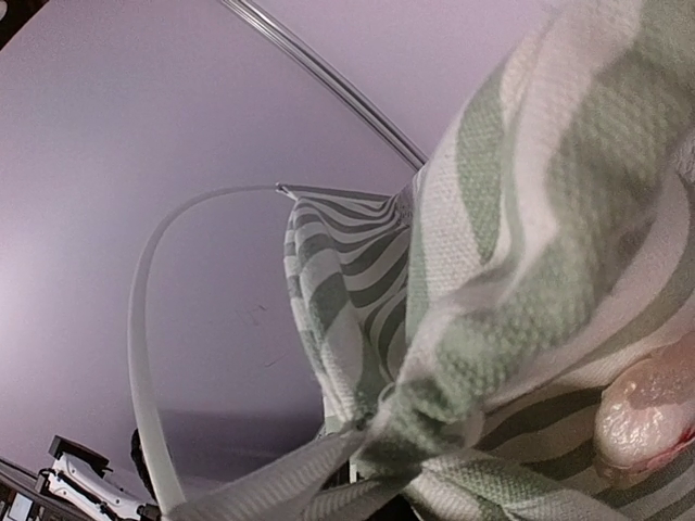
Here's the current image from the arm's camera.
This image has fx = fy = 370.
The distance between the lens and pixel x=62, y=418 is 48.9 centimeters.
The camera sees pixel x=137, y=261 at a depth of 55.6 centimeters.
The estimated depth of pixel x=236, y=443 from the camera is 64.0 centimeters.
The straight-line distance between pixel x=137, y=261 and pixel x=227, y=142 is 26.1 centimeters.
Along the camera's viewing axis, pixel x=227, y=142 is 61.7 centimeters out.
